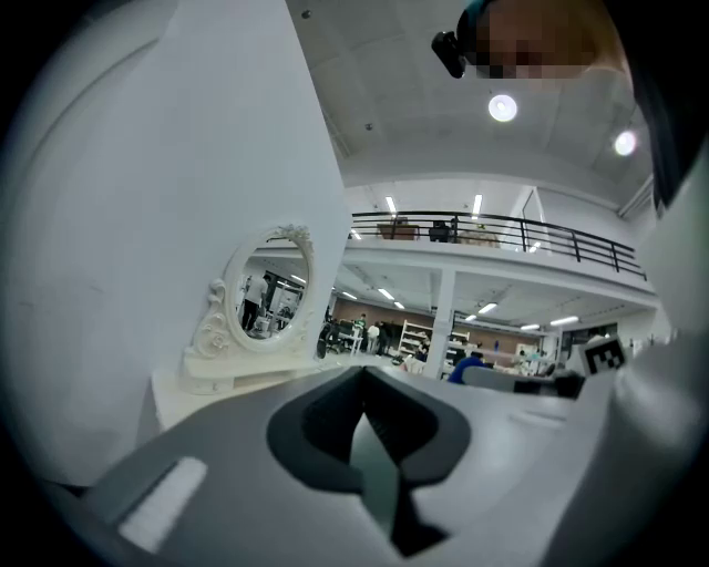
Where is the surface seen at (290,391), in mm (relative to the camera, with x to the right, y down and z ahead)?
(-33, 52, 68)

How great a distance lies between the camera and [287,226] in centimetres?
78.2

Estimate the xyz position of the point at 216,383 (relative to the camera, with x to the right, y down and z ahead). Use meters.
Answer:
(-0.539, 0.383, 0.454)

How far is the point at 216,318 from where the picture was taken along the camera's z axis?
0.539m

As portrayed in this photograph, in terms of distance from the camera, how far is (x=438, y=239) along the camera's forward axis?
3.175 m

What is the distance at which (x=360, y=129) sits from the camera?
3243 millimetres

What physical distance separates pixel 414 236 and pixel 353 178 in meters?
2.499

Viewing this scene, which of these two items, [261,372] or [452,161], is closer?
[261,372]

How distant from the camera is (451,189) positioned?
3.944m

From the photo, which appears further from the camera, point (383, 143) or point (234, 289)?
point (383, 143)

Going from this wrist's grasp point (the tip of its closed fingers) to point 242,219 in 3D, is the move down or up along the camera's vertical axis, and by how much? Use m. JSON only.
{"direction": "up", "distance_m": 0.324}

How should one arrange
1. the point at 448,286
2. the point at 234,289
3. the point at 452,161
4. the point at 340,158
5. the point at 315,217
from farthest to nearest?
1. the point at 340,158
2. the point at 452,161
3. the point at 448,286
4. the point at 315,217
5. the point at 234,289

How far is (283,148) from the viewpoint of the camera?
69.5cm

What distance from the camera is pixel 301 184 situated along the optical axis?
859 millimetres

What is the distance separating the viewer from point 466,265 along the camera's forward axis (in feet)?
8.380

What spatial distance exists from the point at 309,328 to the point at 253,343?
409 mm

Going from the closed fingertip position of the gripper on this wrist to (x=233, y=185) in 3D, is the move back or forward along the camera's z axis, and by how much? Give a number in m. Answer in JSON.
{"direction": "forward", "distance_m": 0.428}

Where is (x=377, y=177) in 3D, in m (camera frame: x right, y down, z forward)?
(0.456, -2.784, 3.993)

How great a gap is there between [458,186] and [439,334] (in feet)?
13.014

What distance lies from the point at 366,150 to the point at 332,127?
1.057m

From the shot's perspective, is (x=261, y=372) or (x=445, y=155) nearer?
(x=261, y=372)

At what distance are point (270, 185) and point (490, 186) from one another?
5.126 meters

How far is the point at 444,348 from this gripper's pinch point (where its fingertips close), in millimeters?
2673

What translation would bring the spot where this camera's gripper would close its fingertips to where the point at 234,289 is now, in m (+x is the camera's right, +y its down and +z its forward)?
(-0.529, -0.023, 0.486)

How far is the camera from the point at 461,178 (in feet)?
10.588

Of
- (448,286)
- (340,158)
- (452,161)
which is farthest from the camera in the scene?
(340,158)

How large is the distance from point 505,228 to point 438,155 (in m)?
2.295
